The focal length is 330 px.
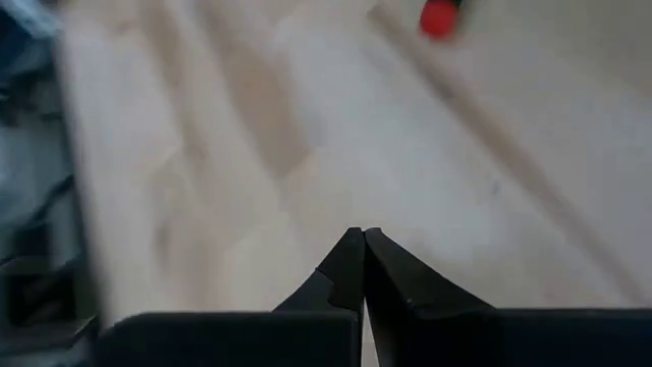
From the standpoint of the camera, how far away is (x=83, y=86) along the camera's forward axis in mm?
300

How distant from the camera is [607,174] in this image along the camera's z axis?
0.370 ft

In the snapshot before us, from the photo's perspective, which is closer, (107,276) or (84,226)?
(107,276)

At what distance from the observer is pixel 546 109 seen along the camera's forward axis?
12.6 cm

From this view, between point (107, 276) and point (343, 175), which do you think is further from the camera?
point (107, 276)

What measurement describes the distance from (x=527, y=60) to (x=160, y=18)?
27.3cm

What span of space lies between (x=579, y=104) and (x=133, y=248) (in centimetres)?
25.0

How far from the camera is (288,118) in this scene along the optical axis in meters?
0.18

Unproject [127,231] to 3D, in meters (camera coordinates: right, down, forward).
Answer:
(-0.138, 0.031, 0.220)

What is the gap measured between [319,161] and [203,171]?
81 millimetres

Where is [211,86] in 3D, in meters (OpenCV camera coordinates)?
(-0.080, -0.066, 0.218)

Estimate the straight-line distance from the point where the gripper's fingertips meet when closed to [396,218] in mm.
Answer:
37

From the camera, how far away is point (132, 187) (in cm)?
23.0

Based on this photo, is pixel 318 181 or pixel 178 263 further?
pixel 178 263

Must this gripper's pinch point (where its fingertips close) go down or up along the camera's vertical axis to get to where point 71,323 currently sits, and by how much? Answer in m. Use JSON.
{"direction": "down", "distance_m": 0.060}

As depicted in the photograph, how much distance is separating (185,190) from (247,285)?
0.255 ft

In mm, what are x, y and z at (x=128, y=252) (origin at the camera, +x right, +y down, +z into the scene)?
(-133, 44, 214)

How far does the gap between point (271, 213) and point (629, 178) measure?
146mm

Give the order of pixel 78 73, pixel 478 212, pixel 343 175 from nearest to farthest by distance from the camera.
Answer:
pixel 478 212 → pixel 343 175 → pixel 78 73

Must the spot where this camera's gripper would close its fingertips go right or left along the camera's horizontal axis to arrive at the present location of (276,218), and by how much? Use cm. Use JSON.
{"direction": "left", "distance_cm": 3.9}

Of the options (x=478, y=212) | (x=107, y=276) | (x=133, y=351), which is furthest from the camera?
(x=107, y=276)

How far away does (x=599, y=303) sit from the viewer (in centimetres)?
10.6

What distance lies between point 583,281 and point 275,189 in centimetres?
13.4

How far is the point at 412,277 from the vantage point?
0.07 m

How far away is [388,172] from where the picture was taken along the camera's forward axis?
148 mm

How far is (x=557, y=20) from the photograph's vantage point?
132 millimetres

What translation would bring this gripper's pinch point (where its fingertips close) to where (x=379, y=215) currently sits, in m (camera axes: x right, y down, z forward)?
(0.010, -0.005, 0.036)
